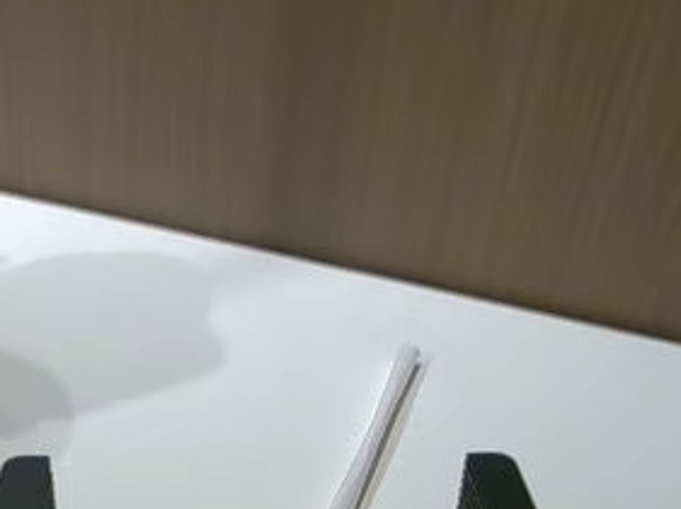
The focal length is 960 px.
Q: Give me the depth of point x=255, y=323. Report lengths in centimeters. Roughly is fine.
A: approximately 40 centimeters
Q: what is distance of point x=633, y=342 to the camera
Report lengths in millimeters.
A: approximately 417 millimeters
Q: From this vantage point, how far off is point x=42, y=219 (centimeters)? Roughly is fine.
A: approximately 45 centimeters
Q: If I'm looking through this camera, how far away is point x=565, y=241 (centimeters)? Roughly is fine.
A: approximately 41 centimeters
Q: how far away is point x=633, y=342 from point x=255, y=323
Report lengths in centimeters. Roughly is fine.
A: approximately 16 centimeters
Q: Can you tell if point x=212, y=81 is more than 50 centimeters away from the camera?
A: no
